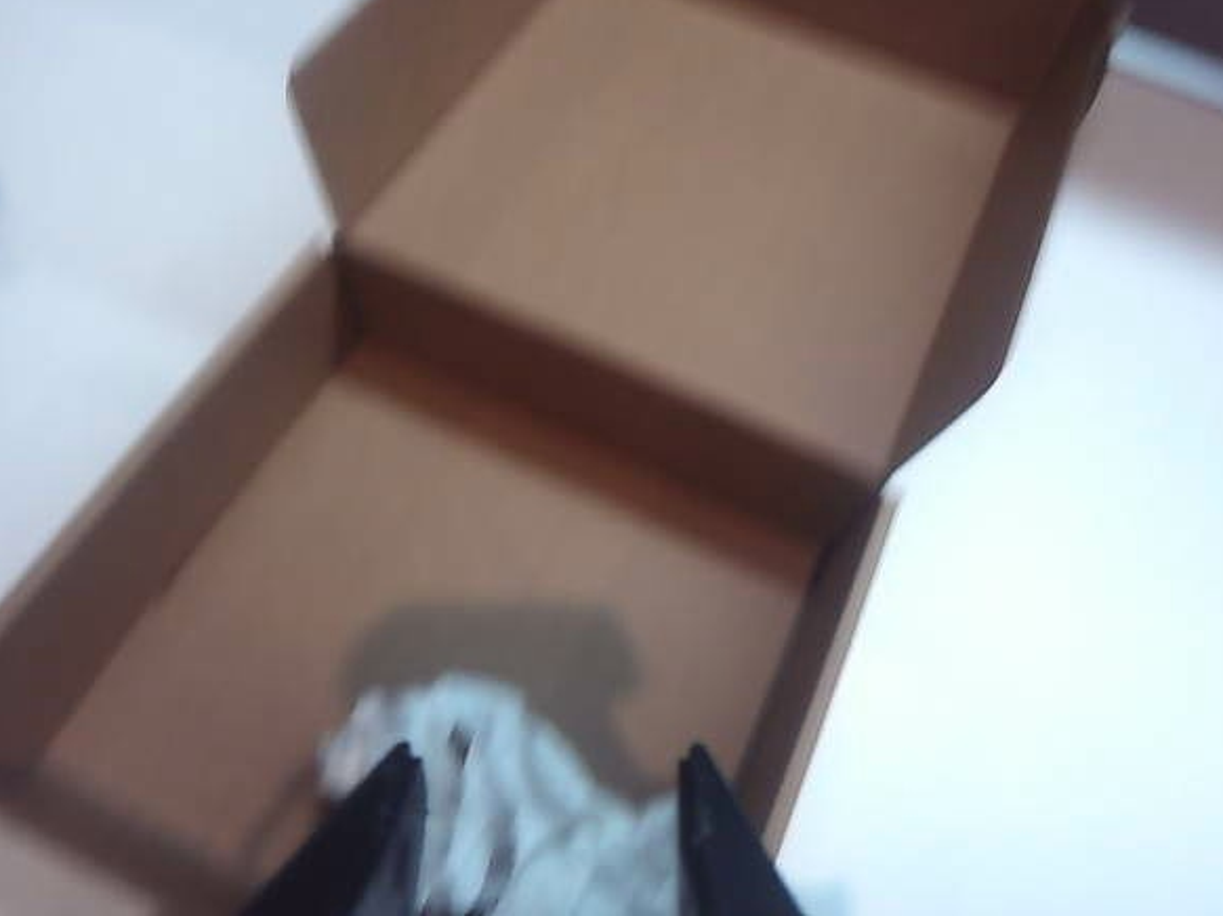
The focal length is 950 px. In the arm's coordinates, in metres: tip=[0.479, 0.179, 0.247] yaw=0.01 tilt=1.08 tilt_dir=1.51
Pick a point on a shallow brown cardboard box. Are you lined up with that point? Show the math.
Shallow brown cardboard box: pixel (690, 181)
Spot straight below the gripper: (527, 895)
Offset right in the image ≈ 0.039 m
Offset up in the image ≈ 0.227 m
Image right, in the arm's axes = (cos(yaw), sin(yaw)) = (cos(0.01), sin(0.01)) = (1.000, 0.010)
Image up, in the arm's axes = (-sin(yaw), cos(yaw)) = (-0.010, 1.000)
Move = offset right × image right + offset up × image up = 0.039 × (1.000, 0.010) + 0.227 × (-0.010, 1.000) = (0.037, 0.227) m
Target = tip + move = (0.479, 0.179) + (0.037, 0.227) = (0.516, 0.406) m
Distance to move = √(0.037² + 0.227²) = 0.230 m
Lined up (within 0.02 m)? 0.230 ≥ 0.02, so no
